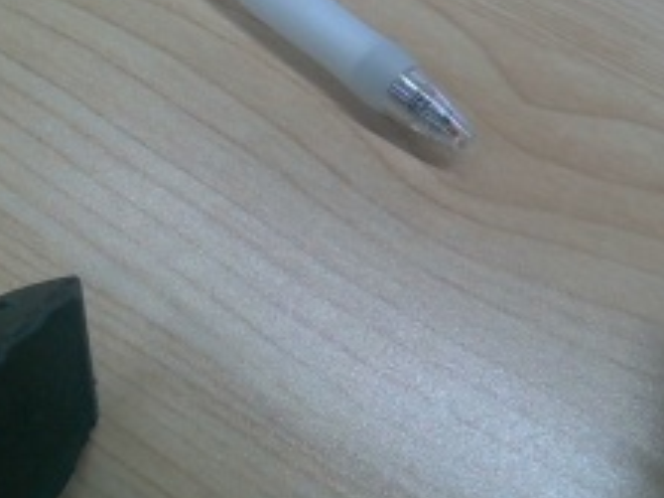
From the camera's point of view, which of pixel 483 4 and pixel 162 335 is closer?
pixel 162 335

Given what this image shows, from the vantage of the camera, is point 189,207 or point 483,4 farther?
point 483,4

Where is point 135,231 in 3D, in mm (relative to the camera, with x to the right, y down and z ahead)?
(-34, -3, 113)

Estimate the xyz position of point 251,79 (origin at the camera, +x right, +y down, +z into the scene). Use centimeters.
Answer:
(-1.6, -3.3, 12.8)

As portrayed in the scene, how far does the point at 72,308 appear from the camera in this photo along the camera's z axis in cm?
8.0

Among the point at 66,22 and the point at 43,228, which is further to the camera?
the point at 66,22

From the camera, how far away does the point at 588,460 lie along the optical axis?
0.10 m

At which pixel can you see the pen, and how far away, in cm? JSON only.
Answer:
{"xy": [317, 16], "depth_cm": 12.2}

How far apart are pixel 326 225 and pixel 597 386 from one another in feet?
0.17

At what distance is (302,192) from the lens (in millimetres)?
116

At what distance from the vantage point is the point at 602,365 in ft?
0.33

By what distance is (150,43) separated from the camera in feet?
0.44

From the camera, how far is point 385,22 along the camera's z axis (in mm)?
134

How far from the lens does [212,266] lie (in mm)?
110

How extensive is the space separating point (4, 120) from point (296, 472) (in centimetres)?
8.6

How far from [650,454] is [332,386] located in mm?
49

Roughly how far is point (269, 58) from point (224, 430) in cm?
7.3

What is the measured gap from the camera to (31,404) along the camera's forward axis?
0.235 feet
